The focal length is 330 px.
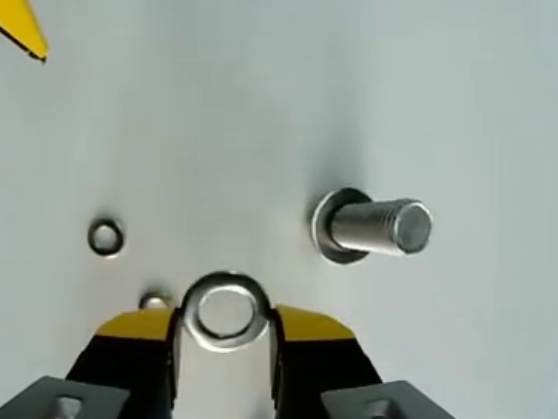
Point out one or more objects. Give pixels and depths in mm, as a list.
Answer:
- large bolt [372,227]: 111 mm
- large washer [225,281]: 125 mm

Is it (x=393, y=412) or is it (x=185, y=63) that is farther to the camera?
(x=185, y=63)

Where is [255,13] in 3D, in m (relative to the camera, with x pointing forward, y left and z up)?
(0.158, 0.009, 0.108)

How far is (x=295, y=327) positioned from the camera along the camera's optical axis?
0.095 metres

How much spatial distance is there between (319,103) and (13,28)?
14.3cm

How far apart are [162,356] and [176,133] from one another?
0.107m

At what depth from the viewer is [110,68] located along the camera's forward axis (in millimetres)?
140

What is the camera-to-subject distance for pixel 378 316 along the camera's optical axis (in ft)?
0.557

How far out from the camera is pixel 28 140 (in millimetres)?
130

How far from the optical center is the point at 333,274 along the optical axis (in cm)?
16.4

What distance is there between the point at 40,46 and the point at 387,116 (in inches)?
6.68

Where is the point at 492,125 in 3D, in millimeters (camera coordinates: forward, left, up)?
(195, -158, 52)

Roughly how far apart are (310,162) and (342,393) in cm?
11.6

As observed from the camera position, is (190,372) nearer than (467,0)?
Yes

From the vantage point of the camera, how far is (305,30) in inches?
6.46

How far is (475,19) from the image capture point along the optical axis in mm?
199

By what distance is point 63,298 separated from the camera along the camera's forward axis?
0.134 metres

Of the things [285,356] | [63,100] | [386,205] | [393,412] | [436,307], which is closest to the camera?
[393,412]
